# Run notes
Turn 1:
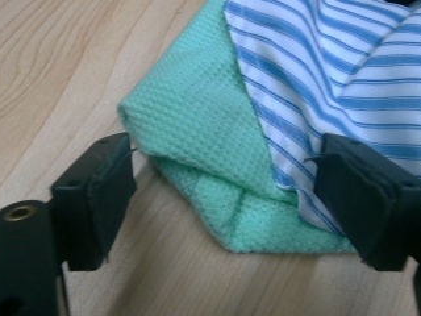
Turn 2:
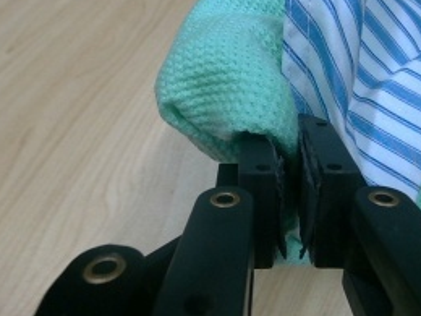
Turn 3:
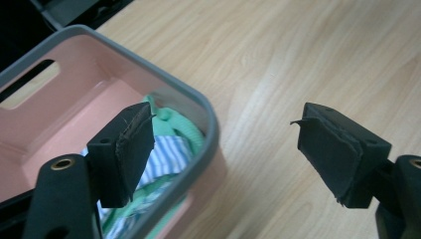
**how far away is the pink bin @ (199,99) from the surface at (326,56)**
18.9 centimeters.

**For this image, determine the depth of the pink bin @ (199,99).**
15.6 centimeters.

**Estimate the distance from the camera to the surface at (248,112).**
24.3 centimeters.

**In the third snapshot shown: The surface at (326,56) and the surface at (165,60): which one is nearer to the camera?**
The surface at (326,56).

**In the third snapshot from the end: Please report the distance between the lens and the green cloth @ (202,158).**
8.3 centimeters.

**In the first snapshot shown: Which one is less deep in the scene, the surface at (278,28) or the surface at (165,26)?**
The surface at (278,28).

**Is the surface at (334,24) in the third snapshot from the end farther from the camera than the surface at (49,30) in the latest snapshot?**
Nope.

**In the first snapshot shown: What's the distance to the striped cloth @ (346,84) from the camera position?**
10.2 centimeters.

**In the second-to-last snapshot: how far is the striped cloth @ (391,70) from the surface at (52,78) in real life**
21.5 centimeters.

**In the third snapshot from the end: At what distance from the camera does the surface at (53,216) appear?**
6.3 centimeters.

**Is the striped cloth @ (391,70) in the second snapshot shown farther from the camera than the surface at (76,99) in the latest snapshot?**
Nope.

